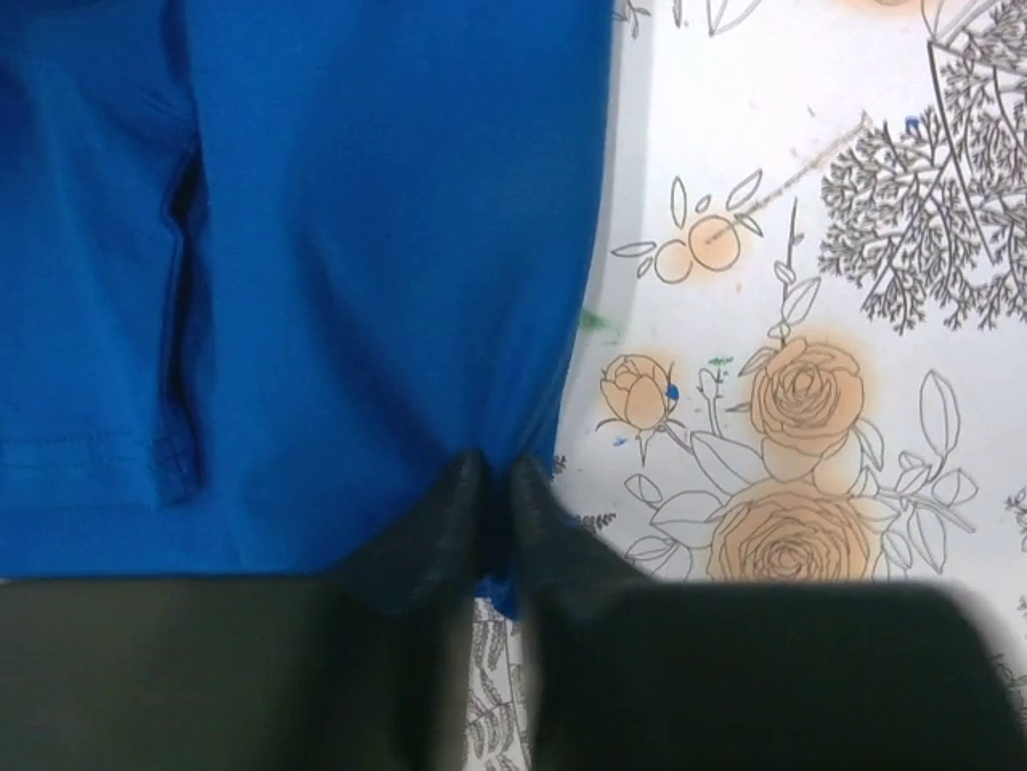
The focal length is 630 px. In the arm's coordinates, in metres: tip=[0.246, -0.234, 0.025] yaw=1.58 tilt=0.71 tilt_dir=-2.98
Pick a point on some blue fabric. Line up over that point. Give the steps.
Blue fabric: pixel (244, 376)
Spot straight below the gripper: (502, 452)
Gap right in the image ~ -0.058 m
Gap up in the image ~ 0.022 m
Image right, in the arm's axes = (cos(yaw), sin(yaw)) = (cos(1.58), sin(1.58)) = (-0.009, 1.000)
Image up, in the arm's axes = (-sin(yaw), cos(yaw)) = (-1.000, -0.009)
Move = gap right * image right + gap up * image up = -0.058 * (-0.009, 1.000) + 0.022 * (-1.000, -0.009) = (-0.021, -0.058) m
New position = tip + move = (0.246, -0.234) + (-0.021, -0.058) = (0.225, -0.292) m
Length of the move = sqrt((-0.021)**2 + (-0.058)**2) = 0.062 m
Lined up already (within 0.02 m)? 0.062 >= 0.02, so no
